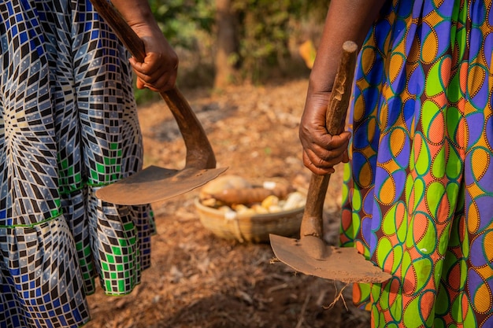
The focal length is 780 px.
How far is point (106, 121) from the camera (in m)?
1.21
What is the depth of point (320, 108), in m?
1.10
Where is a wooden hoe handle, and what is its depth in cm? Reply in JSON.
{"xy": [333, 129], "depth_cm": 108.4}
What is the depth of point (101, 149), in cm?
120.8
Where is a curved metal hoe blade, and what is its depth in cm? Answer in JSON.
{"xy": [156, 185], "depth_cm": 125.9}
